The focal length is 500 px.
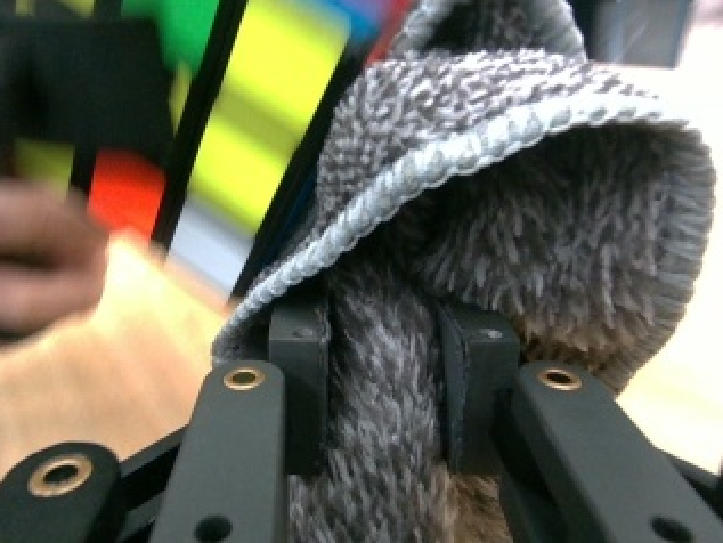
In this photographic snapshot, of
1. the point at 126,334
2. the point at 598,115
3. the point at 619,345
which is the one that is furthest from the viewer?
the point at 126,334

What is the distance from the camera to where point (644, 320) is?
8.8 cm

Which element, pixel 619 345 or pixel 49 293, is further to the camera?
pixel 49 293

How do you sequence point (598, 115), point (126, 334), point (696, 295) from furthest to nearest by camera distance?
1. point (126, 334)
2. point (696, 295)
3. point (598, 115)

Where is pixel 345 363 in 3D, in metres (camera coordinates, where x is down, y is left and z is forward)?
(0.015, 0.003, 0.082)

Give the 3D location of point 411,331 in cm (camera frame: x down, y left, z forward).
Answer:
(1.0, -0.8, 8.4)

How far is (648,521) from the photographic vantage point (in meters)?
0.05

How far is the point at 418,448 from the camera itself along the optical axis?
0.08 m

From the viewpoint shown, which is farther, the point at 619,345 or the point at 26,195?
the point at 26,195

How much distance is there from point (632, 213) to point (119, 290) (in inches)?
12.31

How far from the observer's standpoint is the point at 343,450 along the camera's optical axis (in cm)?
7.7

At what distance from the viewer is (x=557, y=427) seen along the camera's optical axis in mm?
63

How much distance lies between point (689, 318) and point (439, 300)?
200 mm

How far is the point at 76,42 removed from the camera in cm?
6.5

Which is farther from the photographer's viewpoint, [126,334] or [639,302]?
[126,334]

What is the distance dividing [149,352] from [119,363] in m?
0.02

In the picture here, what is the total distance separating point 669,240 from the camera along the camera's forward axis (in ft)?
0.28

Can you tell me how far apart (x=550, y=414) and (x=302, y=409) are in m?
0.04

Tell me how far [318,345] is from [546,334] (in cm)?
4.3

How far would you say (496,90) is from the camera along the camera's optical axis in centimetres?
7.5

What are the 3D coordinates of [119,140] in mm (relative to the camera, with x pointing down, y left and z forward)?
(-20, 38, 74)

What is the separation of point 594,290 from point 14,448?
26.0 centimetres

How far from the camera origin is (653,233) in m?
0.08
